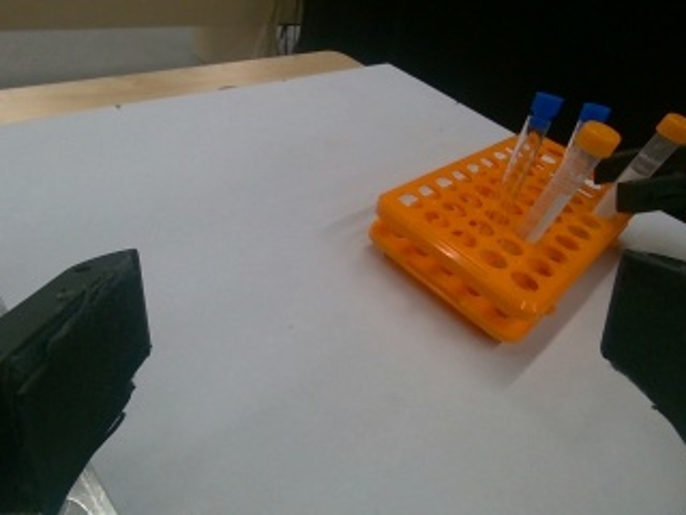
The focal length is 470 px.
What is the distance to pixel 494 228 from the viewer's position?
1.037 ft

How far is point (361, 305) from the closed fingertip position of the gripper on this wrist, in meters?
0.19

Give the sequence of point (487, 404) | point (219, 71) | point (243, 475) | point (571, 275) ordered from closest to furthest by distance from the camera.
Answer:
point (243, 475) < point (487, 404) < point (571, 275) < point (219, 71)

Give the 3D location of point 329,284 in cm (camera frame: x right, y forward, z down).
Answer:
(-0.9, 31.1, 1.8)

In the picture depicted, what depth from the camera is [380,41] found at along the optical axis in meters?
1.46

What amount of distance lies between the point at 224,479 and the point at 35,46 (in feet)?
7.82

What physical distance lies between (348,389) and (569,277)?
0.521 feet

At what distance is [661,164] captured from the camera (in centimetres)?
32.8

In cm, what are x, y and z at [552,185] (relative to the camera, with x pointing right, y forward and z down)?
(12.7, 28.7, -4.4)

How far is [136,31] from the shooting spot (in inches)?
89.22

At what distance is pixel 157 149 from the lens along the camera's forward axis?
38.1cm

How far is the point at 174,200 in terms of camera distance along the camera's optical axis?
0.34 m

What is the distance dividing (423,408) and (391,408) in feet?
0.06

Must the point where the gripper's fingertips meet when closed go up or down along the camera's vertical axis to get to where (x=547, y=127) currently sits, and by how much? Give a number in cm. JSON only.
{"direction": "up", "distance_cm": 8.3}

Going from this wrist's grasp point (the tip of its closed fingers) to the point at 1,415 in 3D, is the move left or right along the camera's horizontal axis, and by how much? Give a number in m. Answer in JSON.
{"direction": "left", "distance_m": 0.047}

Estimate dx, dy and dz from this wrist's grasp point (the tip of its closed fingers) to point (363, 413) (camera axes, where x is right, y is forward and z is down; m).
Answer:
(0.005, 0.133, 0.080)

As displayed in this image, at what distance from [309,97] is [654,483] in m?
0.45

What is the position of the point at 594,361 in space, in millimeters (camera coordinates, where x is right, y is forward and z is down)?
(168, 315, 69)

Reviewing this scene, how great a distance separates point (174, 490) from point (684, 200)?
347mm

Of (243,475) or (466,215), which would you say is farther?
(466,215)

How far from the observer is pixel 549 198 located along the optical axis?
0.948 feet

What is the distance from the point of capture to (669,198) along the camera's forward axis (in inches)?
12.41

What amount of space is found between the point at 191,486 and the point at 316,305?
5.02 inches

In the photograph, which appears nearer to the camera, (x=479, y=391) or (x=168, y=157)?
(x=479, y=391)

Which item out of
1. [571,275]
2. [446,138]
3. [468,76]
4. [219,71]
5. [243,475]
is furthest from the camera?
[468,76]

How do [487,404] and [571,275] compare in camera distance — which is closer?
[487,404]

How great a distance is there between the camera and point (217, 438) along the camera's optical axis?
0.22 metres
